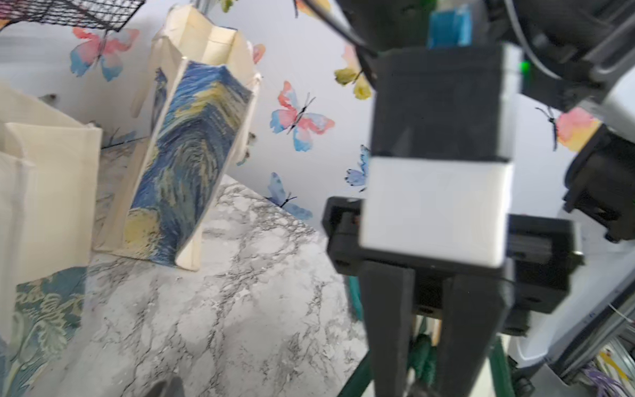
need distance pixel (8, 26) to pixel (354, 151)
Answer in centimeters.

63.1

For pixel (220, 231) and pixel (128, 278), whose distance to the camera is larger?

pixel (220, 231)

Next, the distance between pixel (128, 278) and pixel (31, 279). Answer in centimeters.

19.1

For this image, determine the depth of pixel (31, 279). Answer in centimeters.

29.6

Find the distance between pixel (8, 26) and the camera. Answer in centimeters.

46.5

